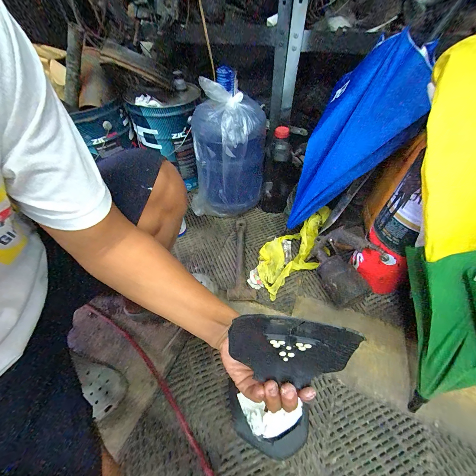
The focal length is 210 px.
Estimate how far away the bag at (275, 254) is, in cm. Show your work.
Endpoints: (256, 268), (330, 211)
Real span ≈ 33.4 cm
Span in pixels = √((330 − 256)² + (268 − 211)²) = 93 px
Depth = focal length × real span / span in pixels = 210 × 33.4 / 93 = 75.4 cm
